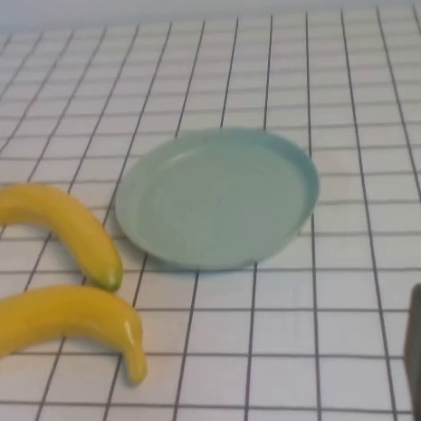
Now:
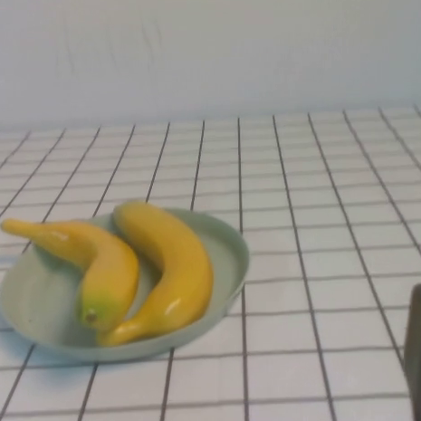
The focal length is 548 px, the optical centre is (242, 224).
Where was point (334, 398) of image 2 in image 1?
[384, 310]
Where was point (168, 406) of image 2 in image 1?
[256, 309]
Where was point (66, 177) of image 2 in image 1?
[148, 83]
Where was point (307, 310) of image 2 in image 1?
[366, 232]
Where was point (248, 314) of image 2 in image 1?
[317, 234]
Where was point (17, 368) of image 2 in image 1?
[138, 271]
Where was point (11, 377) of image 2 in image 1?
[134, 278]
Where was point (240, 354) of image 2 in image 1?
[310, 269]
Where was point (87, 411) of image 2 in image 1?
[195, 310]
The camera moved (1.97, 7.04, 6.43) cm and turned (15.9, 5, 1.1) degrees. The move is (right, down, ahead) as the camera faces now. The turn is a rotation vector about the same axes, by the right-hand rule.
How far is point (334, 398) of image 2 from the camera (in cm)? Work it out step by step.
Same point in image 1: (384, 310)
Lens distortion: small
Without the rotation = (384, 310) rotated by (-15.9, -5, -1.1) degrees = (347, 471)
Disparity in y = 471 - 398 = 73 px
Pixels from centre = 471 - 224 = 247 px
Depth = (focal length * move down - pixels from centre * move ahead) / disparity = (548 * 7.04 - 247 * 6.43) / 73 = (3857.92 - 1588.21) / 73 = 2269.71 / 73 = 31.1 cm
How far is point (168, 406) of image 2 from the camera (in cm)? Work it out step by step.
Same point in image 1: (256, 309)
Lens distortion: small
Without the rotation = (256, 309) rotated by (-15.9, -5, -1.1) degrees = (210, 477)
Disparity in y = 477 - 406 = 71 px
Pixels from centre = 477 - 224 = 253 px
Depth = (focal length * move down - pixels from centre * move ahead) / disparity = (548 * 7.04 - 253 * 6.43) / 71 = (3857.92 - 1626.79) / 71 = 2231.13 / 71 = 31.4 cm
